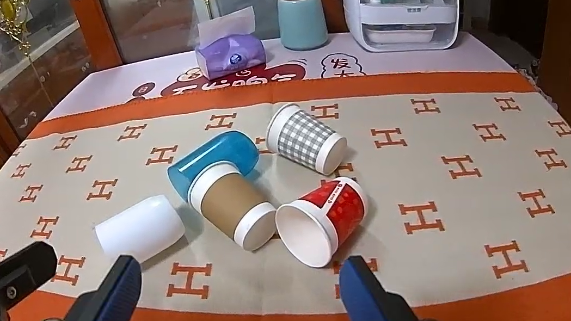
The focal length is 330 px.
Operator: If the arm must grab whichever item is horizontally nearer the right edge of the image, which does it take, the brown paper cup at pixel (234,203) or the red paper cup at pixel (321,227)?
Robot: The red paper cup
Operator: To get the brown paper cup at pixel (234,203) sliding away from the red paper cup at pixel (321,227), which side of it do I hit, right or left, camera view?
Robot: Right
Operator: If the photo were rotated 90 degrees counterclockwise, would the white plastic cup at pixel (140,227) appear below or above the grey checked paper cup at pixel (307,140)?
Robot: Below
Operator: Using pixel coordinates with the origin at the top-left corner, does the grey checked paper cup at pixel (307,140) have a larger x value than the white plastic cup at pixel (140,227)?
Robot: Yes
